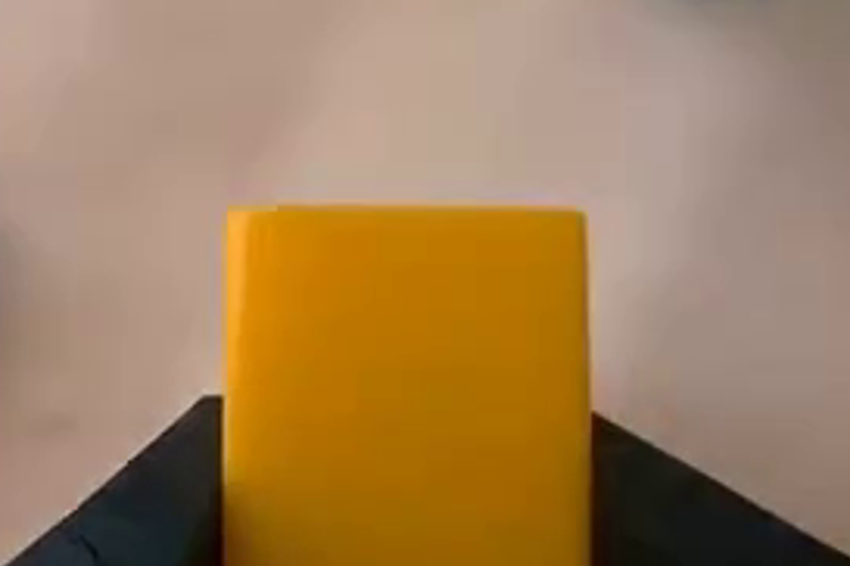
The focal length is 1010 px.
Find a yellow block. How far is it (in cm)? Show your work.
Position in the image: (406, 402)
Edge pixels: (225, 435), (586, 435)
Apparent size = 586 - 225 = 361 px
Actual size ≈ 3.0 cm
Depth = focal length * actual size / apparent size = 1010 * 3.0 / 361 = 8.4 cm
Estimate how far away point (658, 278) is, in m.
0.219
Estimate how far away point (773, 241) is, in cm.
21.1
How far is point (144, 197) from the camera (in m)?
0.279
